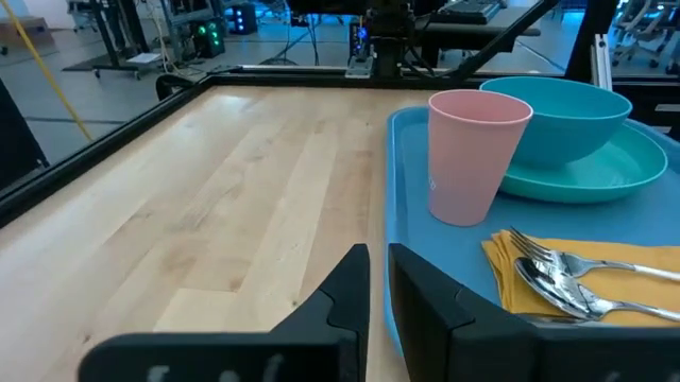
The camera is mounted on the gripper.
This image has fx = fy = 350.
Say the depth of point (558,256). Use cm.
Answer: About 28.0cm from the camera.
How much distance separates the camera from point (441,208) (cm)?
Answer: It's roughly 33.5cm from the lens.
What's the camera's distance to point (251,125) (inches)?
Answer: That's 22.0in.
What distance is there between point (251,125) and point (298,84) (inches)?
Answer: Looks like 8.5in.
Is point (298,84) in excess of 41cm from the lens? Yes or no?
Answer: Yes.
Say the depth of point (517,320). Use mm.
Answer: I'd say 60mm.
